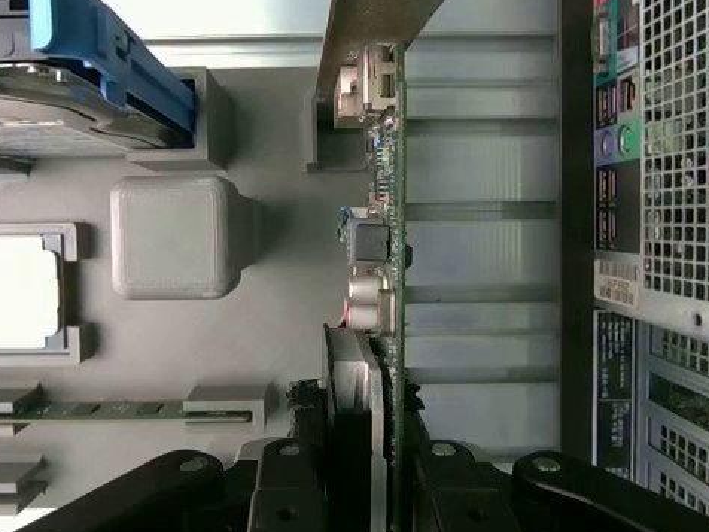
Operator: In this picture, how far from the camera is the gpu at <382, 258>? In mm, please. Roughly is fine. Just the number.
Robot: 143
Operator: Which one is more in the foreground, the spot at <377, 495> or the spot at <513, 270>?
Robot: spot at <377, 495>
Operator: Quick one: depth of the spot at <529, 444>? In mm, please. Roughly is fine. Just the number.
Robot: 293
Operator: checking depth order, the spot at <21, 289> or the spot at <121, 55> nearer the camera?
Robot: spot at <121, 55>
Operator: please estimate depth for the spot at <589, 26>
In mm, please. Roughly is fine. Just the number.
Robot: 261
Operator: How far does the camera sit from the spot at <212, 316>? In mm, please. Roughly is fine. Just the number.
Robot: 276
